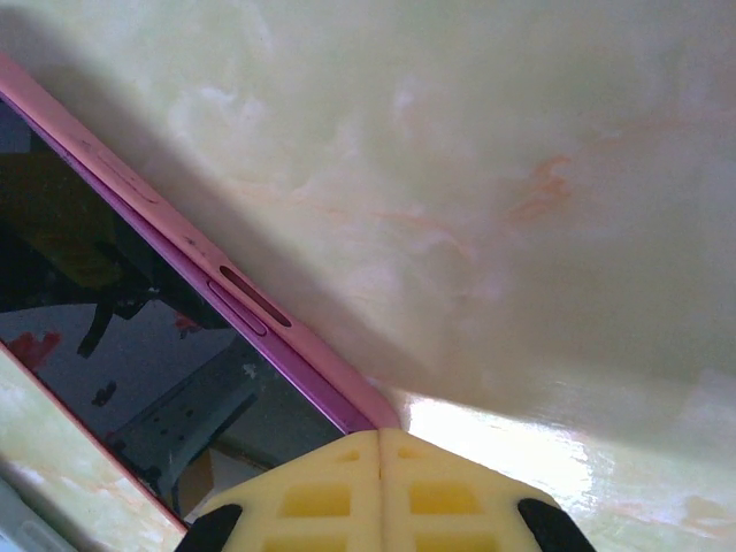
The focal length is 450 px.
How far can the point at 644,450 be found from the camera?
9.6 cm

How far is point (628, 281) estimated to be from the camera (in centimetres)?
8.9

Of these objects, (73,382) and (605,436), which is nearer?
(605,436)

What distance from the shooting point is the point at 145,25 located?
10.6 cm

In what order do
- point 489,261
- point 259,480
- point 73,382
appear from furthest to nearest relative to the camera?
1. point 73,382
2. point 489,261
3. point 259,480

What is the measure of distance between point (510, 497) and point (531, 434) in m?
0.042

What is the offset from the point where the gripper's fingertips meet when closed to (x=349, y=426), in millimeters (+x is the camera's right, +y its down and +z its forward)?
(-7, -4, 3)

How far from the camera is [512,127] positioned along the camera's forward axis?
89mm

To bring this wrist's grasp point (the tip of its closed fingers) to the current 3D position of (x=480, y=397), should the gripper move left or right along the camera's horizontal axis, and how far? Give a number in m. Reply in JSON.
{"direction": "right", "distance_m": 0.024}

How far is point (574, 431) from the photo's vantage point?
0.327 feet

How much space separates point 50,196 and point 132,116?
1.10 inches

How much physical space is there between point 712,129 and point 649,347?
43 millimetres

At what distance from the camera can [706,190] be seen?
82mm

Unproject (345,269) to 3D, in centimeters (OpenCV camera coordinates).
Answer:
(-0.6, -0.2, 10.6)

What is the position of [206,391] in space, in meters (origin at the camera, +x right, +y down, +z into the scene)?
(-0.040, 0.028, 0.109)

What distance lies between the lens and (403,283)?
0.337 feet

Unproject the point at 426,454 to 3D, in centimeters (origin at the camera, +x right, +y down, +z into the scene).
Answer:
(1.0, 3.1, 7.8)

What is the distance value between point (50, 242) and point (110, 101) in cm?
3.9

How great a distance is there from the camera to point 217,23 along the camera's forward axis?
3.96 inches

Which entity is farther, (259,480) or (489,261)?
(489,261)

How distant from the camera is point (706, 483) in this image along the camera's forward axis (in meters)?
0.094

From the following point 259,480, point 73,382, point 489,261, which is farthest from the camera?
point 73,382

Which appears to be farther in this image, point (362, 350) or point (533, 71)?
point (362, 350)

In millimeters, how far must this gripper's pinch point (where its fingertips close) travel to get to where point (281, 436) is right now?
26

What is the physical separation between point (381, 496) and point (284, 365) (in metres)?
0.040

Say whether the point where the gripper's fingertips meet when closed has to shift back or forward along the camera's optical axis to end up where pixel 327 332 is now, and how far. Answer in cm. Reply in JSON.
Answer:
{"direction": "forward", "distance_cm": 1.8}
